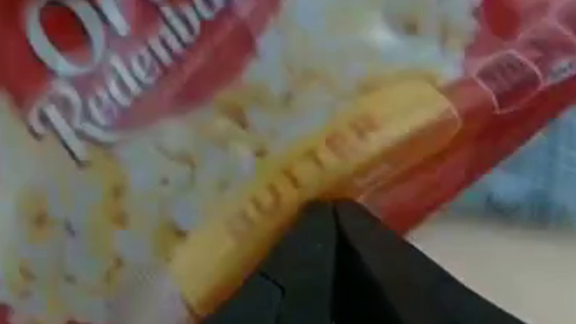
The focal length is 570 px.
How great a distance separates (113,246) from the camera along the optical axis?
0.10 m

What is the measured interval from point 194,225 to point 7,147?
0.04 meters

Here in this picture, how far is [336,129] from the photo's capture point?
0.10m

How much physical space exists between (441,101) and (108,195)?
6.4 centimetres

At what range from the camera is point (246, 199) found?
0.10m

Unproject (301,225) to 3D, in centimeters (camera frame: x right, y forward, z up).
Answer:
(0.2, 9.1, -1.0)

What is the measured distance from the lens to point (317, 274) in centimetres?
7.5

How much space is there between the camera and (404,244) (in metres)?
0.09

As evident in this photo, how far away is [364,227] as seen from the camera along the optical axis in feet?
0.30

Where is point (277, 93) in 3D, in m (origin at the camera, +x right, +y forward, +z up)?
(-0.002, 0.106, 0.013)

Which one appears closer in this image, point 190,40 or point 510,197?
point 190,40

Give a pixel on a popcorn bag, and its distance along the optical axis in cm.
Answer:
(235,108), 10.6 cm

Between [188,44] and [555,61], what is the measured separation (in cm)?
7.0

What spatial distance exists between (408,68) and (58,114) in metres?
0.07

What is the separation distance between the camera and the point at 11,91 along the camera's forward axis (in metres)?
0.10

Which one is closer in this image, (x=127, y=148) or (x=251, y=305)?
(x=251, y=305)

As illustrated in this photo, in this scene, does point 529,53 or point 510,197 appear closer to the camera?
point 529,53

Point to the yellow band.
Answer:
(315, 162)

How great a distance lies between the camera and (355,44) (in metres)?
0.11
